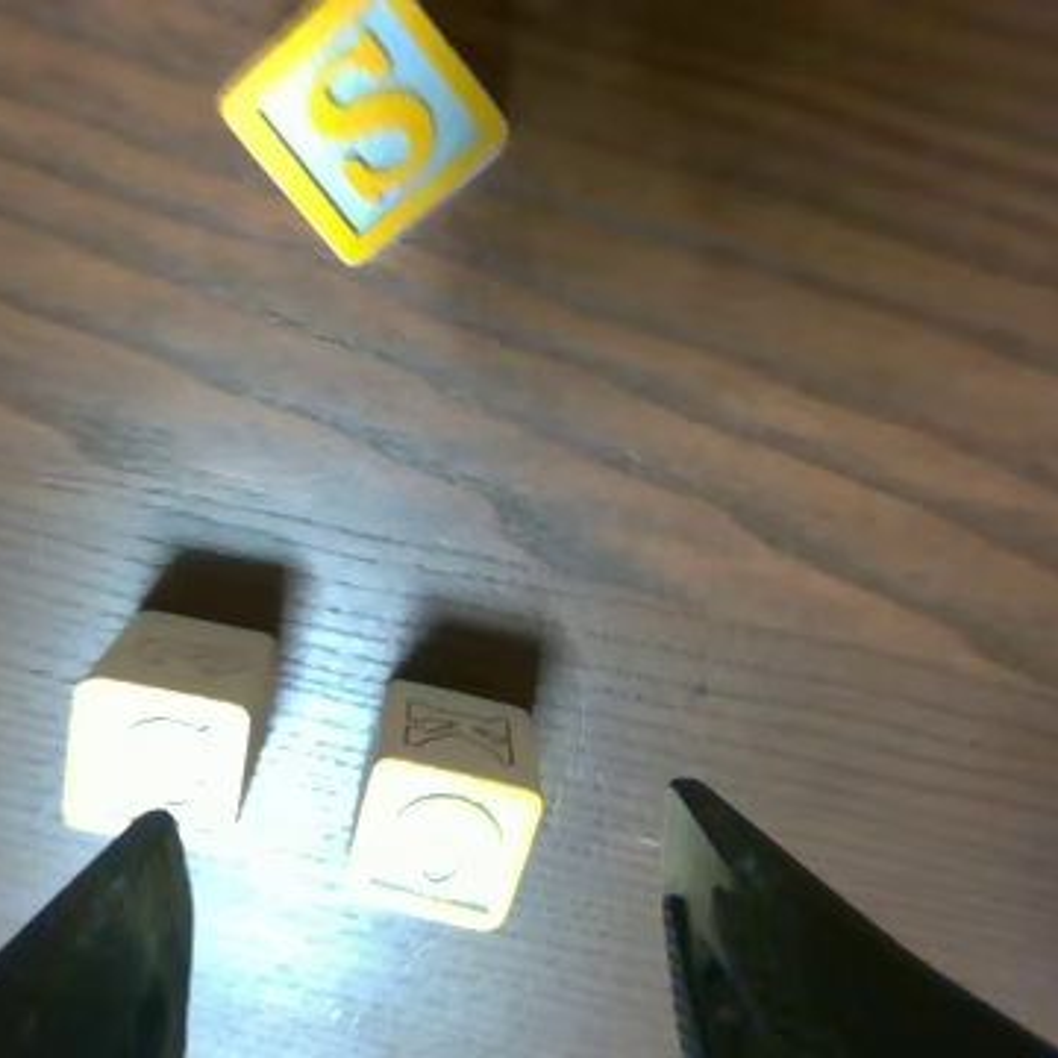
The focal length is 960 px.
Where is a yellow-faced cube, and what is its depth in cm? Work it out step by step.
Pixel: (454, 792)
Edges: (425, 915), (478, 698)
Size in the image = √((478 - 425)² + (915 - 698)²) = 223 px
True size ≈ 4.0 cm
Distance = focal length × true size / size in the image = 960 × 4.0 / 223 = 17.2 cm
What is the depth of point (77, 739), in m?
0.164
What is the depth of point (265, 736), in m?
0.192
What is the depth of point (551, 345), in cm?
17.0
